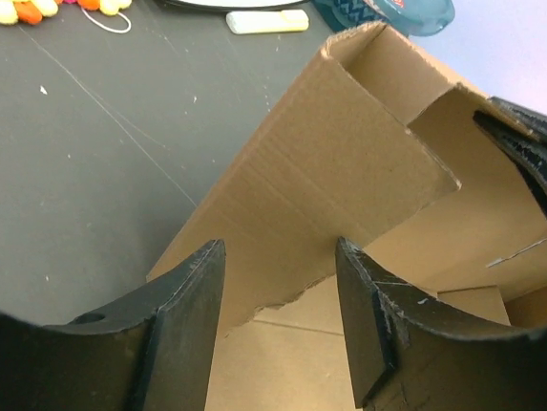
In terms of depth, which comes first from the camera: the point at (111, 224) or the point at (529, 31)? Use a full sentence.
For the point at (111, 224) versus the point at (529, 31), closer to the camera is the point at (111, 224).

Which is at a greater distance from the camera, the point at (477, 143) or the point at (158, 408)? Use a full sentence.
Given the point at (477, 143) and the point at (158, 408), the farther one from the lens is the point at (477, 143).

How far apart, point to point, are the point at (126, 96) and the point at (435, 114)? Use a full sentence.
The straight-line distance between the point at (126, 96) and the point at (435, 114) is 222 millimetres.

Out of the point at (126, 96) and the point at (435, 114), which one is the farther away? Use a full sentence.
Ranking the point at (126, 96) and the point at (435, 114) by depth, the farther comes out as the point at (126, 96).

